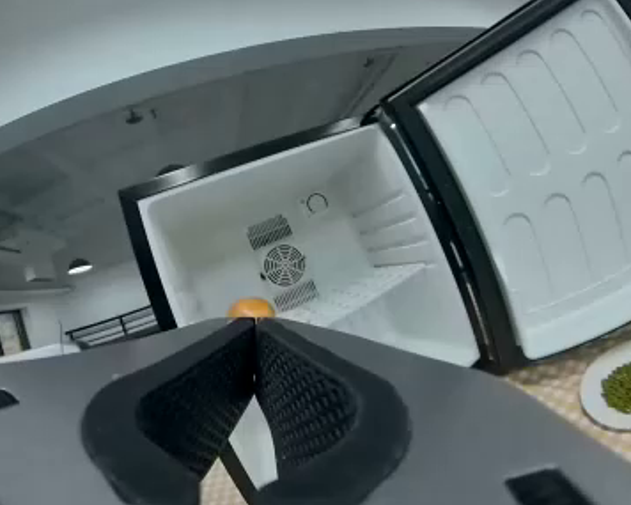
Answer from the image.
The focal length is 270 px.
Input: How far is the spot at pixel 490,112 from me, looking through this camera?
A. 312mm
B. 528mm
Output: A. 312mm
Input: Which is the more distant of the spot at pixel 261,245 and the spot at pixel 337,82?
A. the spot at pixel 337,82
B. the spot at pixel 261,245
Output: A. the spot at pixel 337,82
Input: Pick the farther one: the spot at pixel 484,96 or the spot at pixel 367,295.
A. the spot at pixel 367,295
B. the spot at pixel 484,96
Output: A. the spot at pixel 367,295
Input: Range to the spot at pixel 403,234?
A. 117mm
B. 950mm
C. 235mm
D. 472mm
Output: D. 472mm
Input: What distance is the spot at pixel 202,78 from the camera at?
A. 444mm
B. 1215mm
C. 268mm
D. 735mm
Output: B. 1215mm
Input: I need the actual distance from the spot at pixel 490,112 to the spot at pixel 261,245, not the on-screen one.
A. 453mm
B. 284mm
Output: A. 453mm
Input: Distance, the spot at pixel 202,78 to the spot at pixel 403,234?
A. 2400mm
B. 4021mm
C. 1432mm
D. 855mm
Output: C. 1432mm
